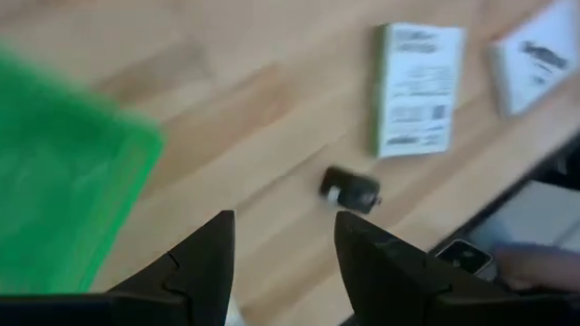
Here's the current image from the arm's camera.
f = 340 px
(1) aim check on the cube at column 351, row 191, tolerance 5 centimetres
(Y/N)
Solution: N
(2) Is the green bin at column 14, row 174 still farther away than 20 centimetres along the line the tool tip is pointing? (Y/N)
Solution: N
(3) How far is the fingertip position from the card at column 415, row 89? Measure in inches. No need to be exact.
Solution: I estimate 10 inches.
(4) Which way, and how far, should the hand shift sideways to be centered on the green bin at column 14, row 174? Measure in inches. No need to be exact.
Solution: Probably 7 inches to the left.
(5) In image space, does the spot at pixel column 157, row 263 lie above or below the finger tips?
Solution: In the image, the spot at pixel column 157, row 263 is below the finger tips.
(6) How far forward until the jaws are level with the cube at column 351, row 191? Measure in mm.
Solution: Still 159 millimetres.
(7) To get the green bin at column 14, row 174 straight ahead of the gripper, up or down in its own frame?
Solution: The gripper should go down.
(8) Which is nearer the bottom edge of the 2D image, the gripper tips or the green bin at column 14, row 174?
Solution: The gripper tips are nearer the bottom of the 2D image than the green bin at column 14, row 174.
